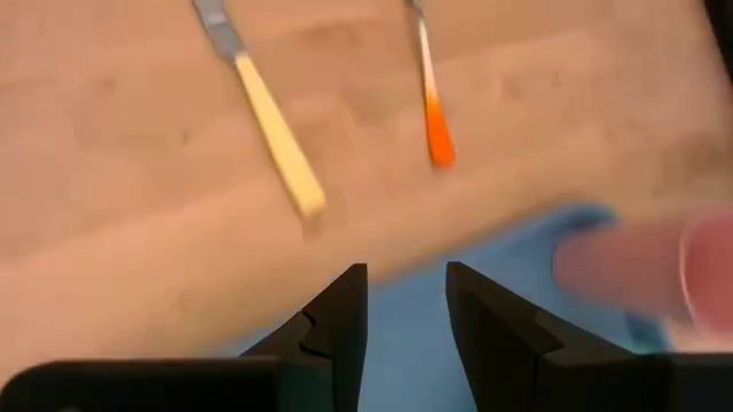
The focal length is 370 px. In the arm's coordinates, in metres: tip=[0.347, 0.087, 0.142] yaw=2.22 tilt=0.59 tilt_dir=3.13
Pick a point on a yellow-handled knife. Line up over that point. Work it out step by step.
Yellow-handled knife: pixel (299, 176)
Going straight down, the gripper lands at: (298, 259)
Gap right in the image: about -0.002 m
Gap up in the image: about 0.055 m
Image right, in the arm's axes = (cos(yaw), sin(yaw)) = (cos(2.22), sin(2.22)) = (-0.605, 0.797)
Image up, in the arm's axes = (-sin(yaw), cos(yaw)) = (-0.797, -0.605)
Move = gap right * image right + gap up * image up = -0.002 * (-0.605, 0.797) + 0.055 * (-0.797, -0.605) = (-0.043, -0.035) m
Target = tip + move = (0.347, 0.087) + (-0.043, -0.035) = (0.304, 0.052) m
Length of the move = sqrt((-0.043)^2 + (-0.035)^2) = 0.055 m
Lined up before moving (within 0.02 m)? 0.055 >= 0.02, so no
